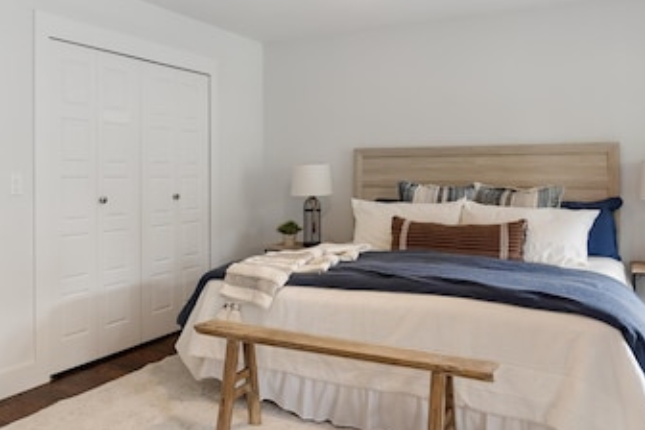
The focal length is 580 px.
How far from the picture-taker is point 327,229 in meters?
5.06

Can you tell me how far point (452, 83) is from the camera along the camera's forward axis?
4482mm

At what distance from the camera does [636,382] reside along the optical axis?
2143 mm

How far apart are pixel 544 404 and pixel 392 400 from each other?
2.14ft

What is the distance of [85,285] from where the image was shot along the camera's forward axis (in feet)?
12.1

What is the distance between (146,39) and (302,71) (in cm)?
152

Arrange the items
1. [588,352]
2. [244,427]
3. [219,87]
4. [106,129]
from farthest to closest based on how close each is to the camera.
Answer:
1. [219,87]
2. [106,129]
3. [244,427]
4. [588,352]

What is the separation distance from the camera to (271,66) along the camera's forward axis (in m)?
5.23

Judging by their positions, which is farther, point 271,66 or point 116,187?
point 271,66

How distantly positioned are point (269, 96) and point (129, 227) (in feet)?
6.30

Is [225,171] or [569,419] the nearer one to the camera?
[569,419]

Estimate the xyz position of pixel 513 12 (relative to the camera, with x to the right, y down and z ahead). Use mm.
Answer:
(1412, -1505, 4219)

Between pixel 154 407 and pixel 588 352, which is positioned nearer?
pixel 588 352

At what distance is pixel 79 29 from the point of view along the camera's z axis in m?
3.50

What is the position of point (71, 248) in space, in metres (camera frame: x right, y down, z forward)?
(-1.54, 0.20, 3.60)

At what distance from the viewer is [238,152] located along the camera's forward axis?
5.06 m

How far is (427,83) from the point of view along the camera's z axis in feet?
15.0

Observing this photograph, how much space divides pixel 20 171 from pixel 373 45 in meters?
2.86

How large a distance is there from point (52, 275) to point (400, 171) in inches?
103

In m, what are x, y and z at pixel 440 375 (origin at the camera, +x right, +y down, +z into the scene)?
(0.42, 0.57, 2.14)

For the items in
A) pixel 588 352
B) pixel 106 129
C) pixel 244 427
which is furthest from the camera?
pixel 106 129

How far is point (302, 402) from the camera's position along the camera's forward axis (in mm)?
2897

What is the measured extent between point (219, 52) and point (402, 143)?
1.67m
